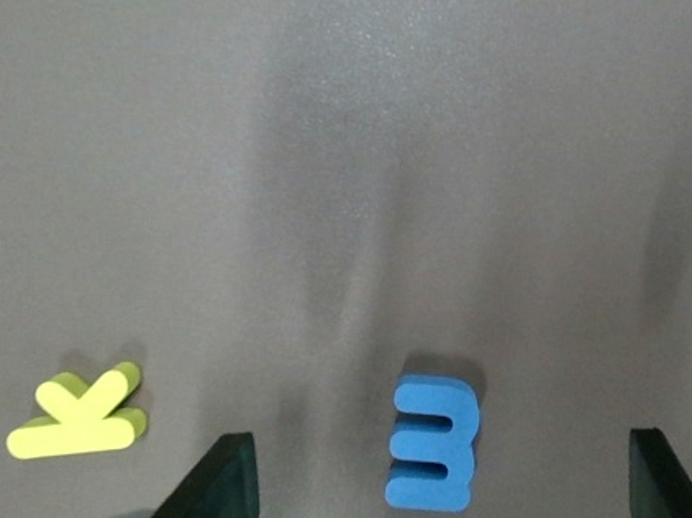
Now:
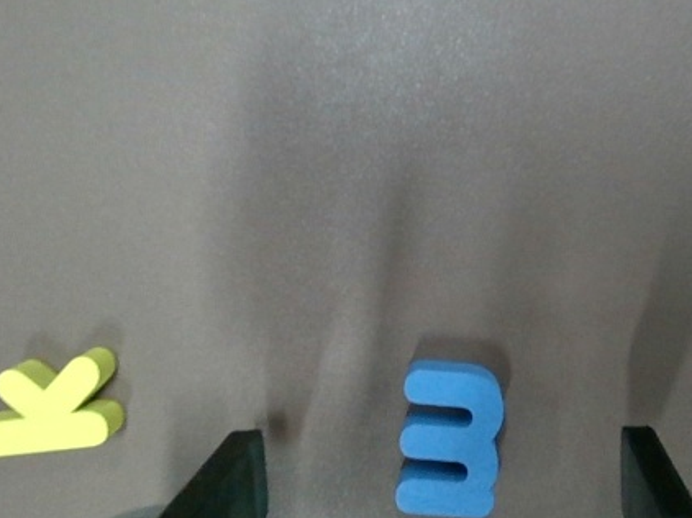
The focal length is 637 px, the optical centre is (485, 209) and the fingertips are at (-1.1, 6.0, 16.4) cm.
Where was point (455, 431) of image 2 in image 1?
[437, 436]
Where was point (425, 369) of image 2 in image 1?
[412, 382]
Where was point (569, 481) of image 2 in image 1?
[538, 479]
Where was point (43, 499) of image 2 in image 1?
[73, 495]
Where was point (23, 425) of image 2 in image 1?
[59, 430]
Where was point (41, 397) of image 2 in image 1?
[76, 405]
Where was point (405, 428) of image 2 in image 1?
[394, 434]
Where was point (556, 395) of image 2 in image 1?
[526, 405]
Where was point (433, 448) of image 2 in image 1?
[418, 451]
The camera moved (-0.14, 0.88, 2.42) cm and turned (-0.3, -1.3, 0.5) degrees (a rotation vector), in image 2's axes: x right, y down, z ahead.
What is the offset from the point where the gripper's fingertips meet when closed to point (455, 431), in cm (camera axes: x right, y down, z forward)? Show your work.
Match in image 1: (437, 436)
Lens distortion: small
Corrected for the turn = (437, 436) rotated by (0.3, 1.3, -0.5) degrees = (454, 432)
Parallax in x = 454 - 455 = -1 px, too small to triangulate
Depth ≈ 15.0 cm
Right of the camera = (x - centre x) · depth / focal length = (455 - 485) · 15.0 / 637 = -0.7 cm
Down from the camera = (y - centre y) · depth / focal length = (431 - 209) · 15.0 / 637 = 5.2 cm
Offset = (right, down, depth) - fingertips = (-0.7, 5.2, 15.0) - (-1.1, 6.0, 16.4) = (0.4, -0.8, -1.4) cm
If I closed now, would that point be between the fingertips? yes
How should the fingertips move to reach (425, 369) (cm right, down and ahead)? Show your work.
Match in image 1: (412, 382)
Lens distortion: small
Corrected for the turn = (412, 382) rotated by (0.3, 1.3, -0.5) degrees = (428, 379)
Parallax in y = 379 - 369 = 10 px
Pixels from centre = 379 - 209 = 170 px
Depth = (focal length · move down - pixels from centre · move ahead) / parallax = (637 · 0.88 - 170 · 2.42) / 10 = (560.56 - 411.4) / 10 = 149.16 / 10 = 14.9 cm
Right of the camera = (x - centre x) · depth / focal length = (425 - 485) · 14.9 / 637 = -1.4 cm
Down from the camera = (y - centre y) · depth / focal length = (369 - 209) · 14.9 / 637 = 3.7 cm
Offset = (right, down, depth) - fingertips = (-1.4, 3.7, 14.9) - (-1.1, 6.0, 16.4) = (-0.3, -2.3, -1.5) cm
If I closed now, would that point be between the fingertips? no
